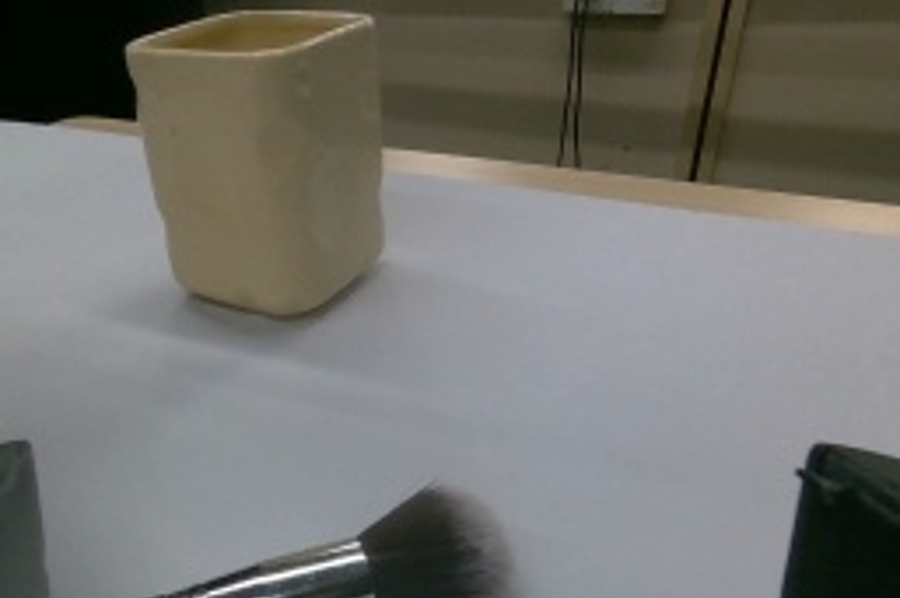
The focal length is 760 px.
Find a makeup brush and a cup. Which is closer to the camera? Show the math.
Makeup brush: at (418, 571), depth ≈ 18.9 cm
Cup: at (257, 78), depth ≈ 26.6 cm
Comparison: 18.9 < 26.6
Closer: makeup brush
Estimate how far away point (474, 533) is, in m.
0.195
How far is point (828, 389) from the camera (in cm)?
26.2
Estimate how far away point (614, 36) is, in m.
1.330
